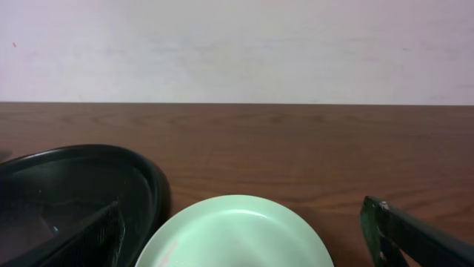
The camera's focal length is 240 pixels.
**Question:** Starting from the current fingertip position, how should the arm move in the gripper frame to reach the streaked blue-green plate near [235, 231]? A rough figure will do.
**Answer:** Right 0.00 m / down 0.15 m / forward 0.13 m.

